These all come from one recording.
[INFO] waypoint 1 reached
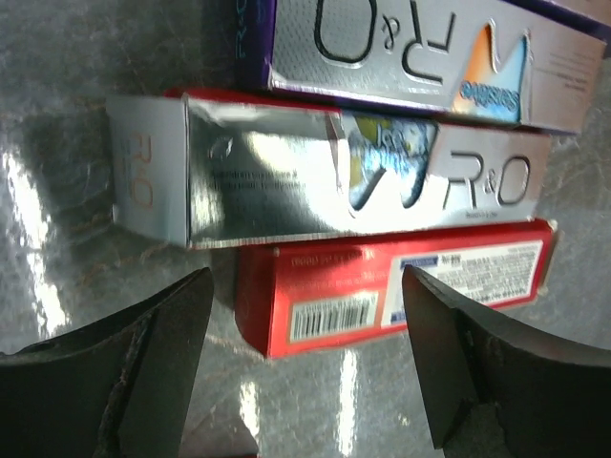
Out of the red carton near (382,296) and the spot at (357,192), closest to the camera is the spot at (357,192).
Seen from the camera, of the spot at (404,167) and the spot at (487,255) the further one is the spot at (487,255).
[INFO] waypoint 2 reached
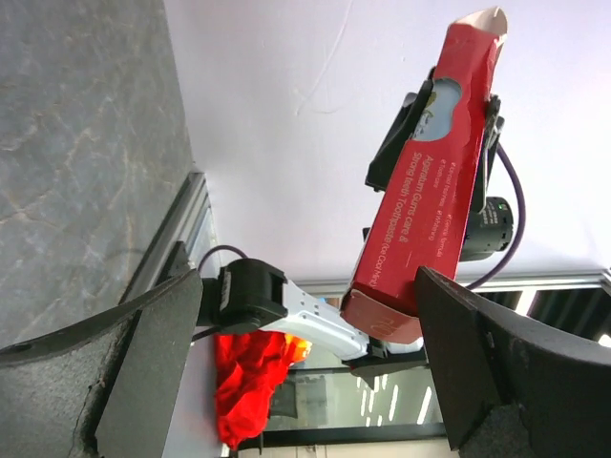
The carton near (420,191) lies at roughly seventeen centimetres from the camera.
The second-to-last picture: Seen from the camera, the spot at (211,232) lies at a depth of twelve centimetres.
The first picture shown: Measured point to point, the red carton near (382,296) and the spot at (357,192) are five centimetres apart.
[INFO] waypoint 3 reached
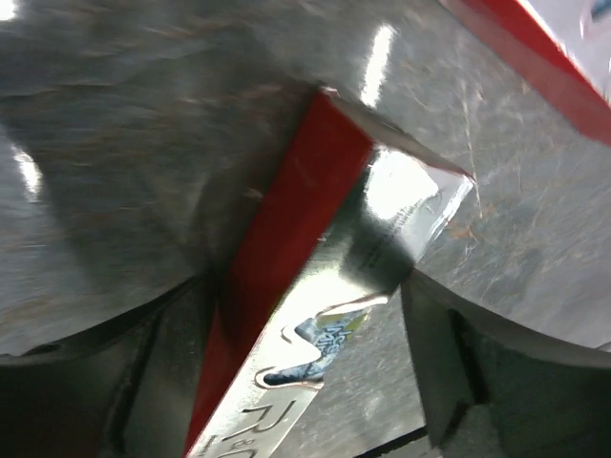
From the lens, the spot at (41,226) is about eleven centimetres away.
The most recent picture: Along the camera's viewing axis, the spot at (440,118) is fifteen centimetres out.
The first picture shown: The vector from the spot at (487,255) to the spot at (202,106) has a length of sixteen centimetres.
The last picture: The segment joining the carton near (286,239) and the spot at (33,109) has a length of seven centimetres.
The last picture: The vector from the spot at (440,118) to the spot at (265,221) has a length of eight centimetres.
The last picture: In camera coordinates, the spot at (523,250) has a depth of twenty-six centimetres.
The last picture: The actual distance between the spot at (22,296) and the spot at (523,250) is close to twenty-eight centimetres.
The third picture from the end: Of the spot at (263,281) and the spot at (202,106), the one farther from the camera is the spot at (263,281).
